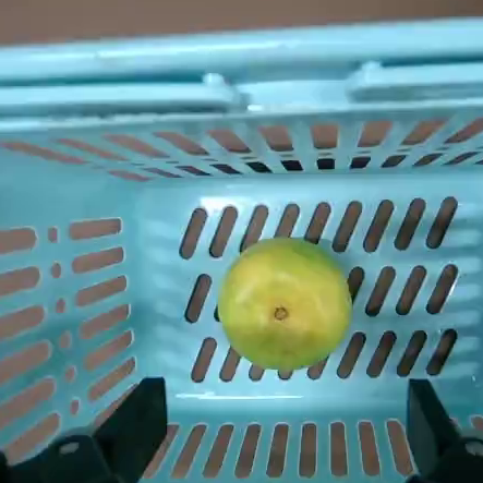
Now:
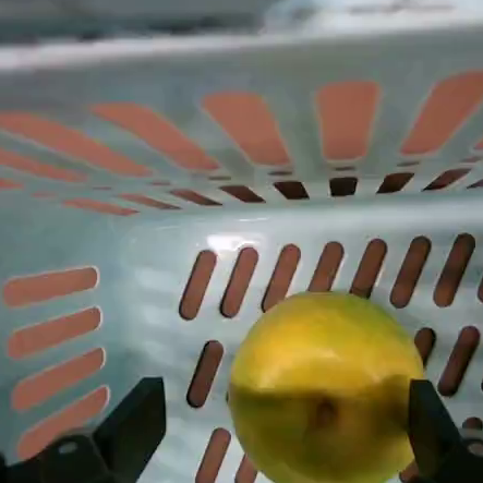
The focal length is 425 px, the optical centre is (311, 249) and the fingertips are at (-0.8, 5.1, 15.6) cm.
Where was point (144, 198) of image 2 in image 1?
[158, 170]
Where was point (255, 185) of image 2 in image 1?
[235, 164]
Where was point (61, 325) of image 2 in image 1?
[95, 258]
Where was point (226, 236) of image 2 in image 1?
[214, 198]
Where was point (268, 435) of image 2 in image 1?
[244, 332]
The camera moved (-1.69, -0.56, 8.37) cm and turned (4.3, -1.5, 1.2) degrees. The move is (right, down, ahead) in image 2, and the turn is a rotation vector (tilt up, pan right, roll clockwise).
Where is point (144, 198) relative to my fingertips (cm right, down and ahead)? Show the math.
In image 1: (158, 170)
Lens distortion: small
Without the rotation = (158, 170) rotated by (-4.3, 1.5, -1.2) degrees = (171, 206)
Shift in x = 171 − 144 = 27 px
Pixels from centre = 171 − 311 = -140 px
Depth = (focal length × move right − pixels from centre × move ahead) / shift = (425 × (-1.69) − (-140) × 8.37) / 27 = (-718.25 − (-1171.8)) / 27 = 453.55 / 27 = 16.8 cm
Right of the camera = (x − centre x) × depth / focal length = (144 − 311) × 16.8 / 425 = -6.6 cm
Down from the camera = (y − centre y) × depth / focal length = (198 − 249) × 16.8 / 425 = -2.0 cm
Offset = (right, down, depth) − fingertips = (-6.6, -2.0, 16.8) − (-0.8, 5.1, 15.6) = (-5.8, -7.1, 1.2) cm
Is that point where the fingertips would close? no
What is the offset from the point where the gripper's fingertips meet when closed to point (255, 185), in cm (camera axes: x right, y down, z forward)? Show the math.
In image 1: (235, 164)
Lens distortion: small, but the shift is too small to rely on once the turn is undone
Estimated depth ≈ 15.0 cm
Right of the camera = (x − centre x) × depth / focal length = (255 − 311) × 15.0 / 425 = -2.0 cm
Down from the camera = (y − centre y) × depth / focal length = (185 − 249) × 15.0 / 425 = -2.3 cm
Offset = (right, down, depth) − fingertips = (-2.0, -2.3, 15.0) − (-0.8, 5.1, 15.6) = (-1.2, -7.4, -0.6) cm
Is that point where the fingertips would close? no
